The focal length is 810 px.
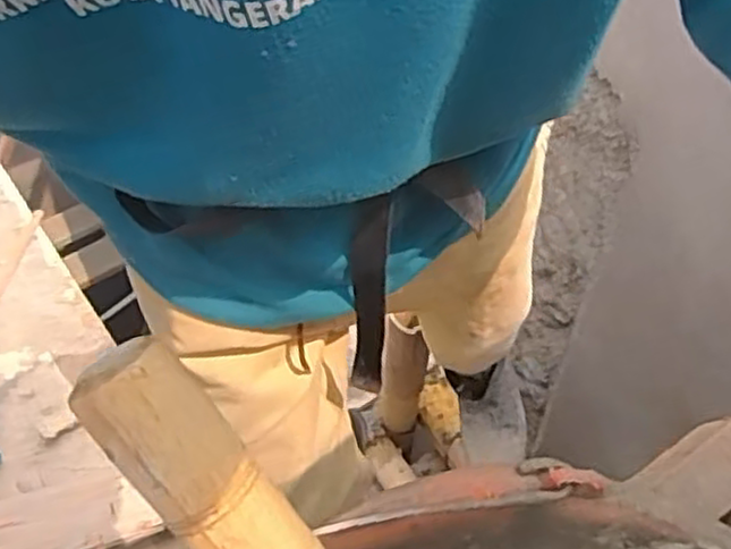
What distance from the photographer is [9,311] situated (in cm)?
168.7

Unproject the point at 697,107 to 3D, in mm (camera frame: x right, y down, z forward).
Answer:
(537, -270, 1324)

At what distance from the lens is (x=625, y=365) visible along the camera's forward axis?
166.9 centimetres

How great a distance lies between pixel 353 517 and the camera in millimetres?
282

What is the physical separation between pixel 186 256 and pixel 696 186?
1092mm

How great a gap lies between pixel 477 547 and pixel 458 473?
3.9cm

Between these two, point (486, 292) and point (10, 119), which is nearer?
point (10, 119)

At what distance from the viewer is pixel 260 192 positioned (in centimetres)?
36.9

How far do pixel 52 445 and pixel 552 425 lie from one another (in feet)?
3.818

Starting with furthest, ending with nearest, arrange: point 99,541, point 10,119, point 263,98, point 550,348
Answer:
point 550,348, point 99,541, point 10,119, point 263,98

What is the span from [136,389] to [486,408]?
3.411 feet

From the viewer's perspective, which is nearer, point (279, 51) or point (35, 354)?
point (279, 51)

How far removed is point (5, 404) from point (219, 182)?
4.504 feet

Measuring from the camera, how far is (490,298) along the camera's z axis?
2.243 feet

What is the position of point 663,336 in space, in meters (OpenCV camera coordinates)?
(0.563, 0.117, 1.531)

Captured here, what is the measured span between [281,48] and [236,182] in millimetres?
97

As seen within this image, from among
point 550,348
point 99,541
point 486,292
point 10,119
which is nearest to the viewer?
point 10,119

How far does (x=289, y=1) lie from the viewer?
10.15 inches

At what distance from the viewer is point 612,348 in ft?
5.579

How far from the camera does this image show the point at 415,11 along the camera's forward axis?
0.275 metres

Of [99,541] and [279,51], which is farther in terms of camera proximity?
[99,541]

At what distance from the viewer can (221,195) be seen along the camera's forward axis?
374 mm

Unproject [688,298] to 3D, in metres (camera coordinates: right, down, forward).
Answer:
(0.575, 0.044, 1.446)
